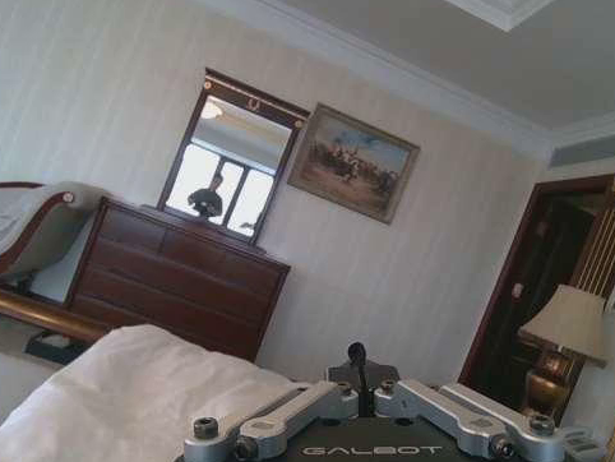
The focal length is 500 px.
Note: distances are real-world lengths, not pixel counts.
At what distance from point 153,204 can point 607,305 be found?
111.87 inches

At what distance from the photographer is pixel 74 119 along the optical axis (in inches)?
133.46

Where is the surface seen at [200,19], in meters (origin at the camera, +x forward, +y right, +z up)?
(3.475, -0.710, 1.412)

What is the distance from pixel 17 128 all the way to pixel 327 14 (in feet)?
7.02

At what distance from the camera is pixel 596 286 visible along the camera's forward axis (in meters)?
2.71

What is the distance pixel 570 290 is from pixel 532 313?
1197mm

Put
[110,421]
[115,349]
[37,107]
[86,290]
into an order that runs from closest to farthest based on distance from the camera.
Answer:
[110,421]
[115,349]
[86,290]
[37,107]

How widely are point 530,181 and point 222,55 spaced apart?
244.4 centimetres

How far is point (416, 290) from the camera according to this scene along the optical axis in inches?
146.33

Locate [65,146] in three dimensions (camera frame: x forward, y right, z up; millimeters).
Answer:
(3386, -1579, 552)

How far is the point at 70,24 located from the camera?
132.90 inches

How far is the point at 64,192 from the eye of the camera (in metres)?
2.68

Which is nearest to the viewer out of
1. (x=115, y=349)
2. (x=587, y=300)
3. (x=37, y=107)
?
(x=115, y=349)

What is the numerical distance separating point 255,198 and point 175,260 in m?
0.79

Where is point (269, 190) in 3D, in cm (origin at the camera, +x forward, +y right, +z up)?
(353.4, -25.8, 27.5)

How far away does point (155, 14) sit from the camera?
3440mm

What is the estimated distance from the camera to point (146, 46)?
135.35 inches

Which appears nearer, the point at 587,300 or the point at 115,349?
the point at 115,349

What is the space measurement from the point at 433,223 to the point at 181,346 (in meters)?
2.63

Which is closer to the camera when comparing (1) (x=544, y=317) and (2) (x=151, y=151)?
(1) (x=544, y=317)

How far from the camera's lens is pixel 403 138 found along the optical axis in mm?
3672

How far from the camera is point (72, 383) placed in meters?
0.97
